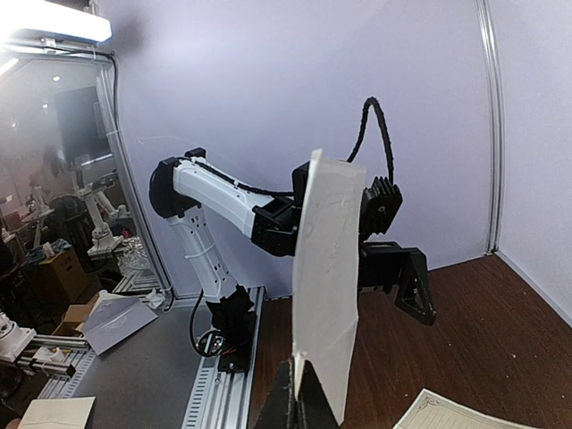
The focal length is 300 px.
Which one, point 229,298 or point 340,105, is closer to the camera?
point 229,298

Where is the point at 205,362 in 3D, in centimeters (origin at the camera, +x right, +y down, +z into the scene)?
(-19.3, 33.9, 61.1)

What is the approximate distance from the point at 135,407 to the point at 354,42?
3.128 feet

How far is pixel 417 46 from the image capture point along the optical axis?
2.048 ft

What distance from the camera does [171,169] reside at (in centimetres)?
47.7

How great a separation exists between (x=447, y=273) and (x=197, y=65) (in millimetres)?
834

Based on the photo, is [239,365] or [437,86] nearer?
[239,365]

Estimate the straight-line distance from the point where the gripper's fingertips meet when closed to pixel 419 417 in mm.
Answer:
470

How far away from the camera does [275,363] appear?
0.587 m

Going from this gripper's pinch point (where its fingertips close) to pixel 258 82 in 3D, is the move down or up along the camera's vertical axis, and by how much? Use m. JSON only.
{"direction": "up", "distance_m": 0.356}

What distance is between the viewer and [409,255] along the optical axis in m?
0.300

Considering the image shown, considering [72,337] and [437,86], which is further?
[72,337]

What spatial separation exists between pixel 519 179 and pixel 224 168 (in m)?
0.774

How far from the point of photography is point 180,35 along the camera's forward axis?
1.997 ft

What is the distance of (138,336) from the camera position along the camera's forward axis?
71.7cm

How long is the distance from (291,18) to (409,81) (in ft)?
1.054

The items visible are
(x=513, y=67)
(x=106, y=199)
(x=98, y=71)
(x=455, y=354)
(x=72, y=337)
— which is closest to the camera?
(x=455, y=354)

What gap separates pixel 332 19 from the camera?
60.4 centimetres

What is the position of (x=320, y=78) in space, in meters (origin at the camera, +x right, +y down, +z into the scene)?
(0.070, -0.312, 0.657)

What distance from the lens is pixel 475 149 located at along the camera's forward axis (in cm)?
71.8

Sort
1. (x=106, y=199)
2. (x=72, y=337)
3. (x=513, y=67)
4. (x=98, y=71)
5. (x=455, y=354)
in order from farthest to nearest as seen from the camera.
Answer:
(x=106, y=199) → (x=72, y=337) → (x=98, y=71) → (x=513, y=67) → (x=455, y=354)

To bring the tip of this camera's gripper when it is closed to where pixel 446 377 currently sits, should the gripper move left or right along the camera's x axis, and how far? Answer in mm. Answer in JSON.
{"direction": "right", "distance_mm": 288}

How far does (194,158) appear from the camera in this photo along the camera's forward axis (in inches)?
19.49

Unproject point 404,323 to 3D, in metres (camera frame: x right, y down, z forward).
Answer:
(0.256, 0.248, 0.618)

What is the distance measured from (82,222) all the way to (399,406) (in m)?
3.639

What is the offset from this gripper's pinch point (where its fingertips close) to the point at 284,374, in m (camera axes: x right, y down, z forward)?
(-0.003, -0.007, -0.011)

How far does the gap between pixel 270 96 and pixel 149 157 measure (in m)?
0.343
